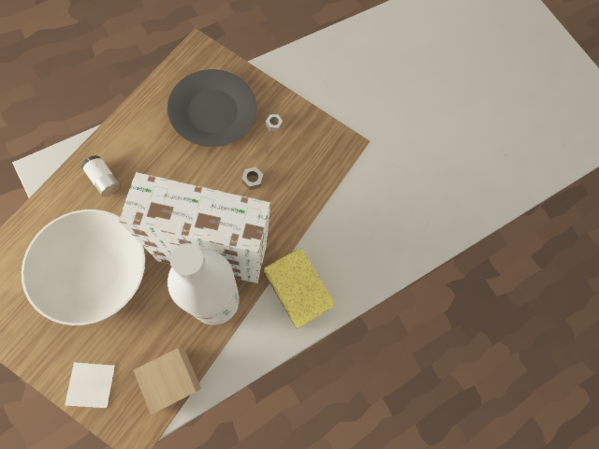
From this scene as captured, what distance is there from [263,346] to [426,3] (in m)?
0.757

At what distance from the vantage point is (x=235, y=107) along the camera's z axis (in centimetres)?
78.8

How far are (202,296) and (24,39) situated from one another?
5.031 feet

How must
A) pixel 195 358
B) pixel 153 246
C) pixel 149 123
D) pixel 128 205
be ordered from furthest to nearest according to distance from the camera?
pixel 149 123 > pixel 195 358 > pixel 153 246 > pixel 128 205

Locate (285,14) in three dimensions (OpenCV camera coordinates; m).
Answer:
(-0.052, -0.799, 1.666)

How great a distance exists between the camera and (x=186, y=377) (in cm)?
59.4

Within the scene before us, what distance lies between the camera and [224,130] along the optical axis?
77.2 centimetres

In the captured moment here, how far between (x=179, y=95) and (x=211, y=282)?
437 millimetres

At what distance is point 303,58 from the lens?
2.751 ft

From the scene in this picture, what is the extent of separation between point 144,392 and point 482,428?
1.103 m

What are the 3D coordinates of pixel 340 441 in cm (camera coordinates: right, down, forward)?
(11.6, 62.1, 125.0)

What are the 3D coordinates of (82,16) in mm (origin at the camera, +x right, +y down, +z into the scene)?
(-780, -749, 1577)

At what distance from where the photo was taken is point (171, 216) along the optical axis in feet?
1.642

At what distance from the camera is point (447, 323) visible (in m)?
1.380

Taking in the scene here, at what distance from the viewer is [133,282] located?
2.176 ft

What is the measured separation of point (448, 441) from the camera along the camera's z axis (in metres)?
1.279

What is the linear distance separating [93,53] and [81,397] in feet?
4.291

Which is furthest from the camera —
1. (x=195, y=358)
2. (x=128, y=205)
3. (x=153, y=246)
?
(x=195, y=358)

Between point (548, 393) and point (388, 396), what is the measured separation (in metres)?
0.505

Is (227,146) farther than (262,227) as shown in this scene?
Yes

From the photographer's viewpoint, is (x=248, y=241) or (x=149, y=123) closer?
(x=248, y=241)

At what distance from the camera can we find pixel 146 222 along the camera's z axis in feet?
1.626
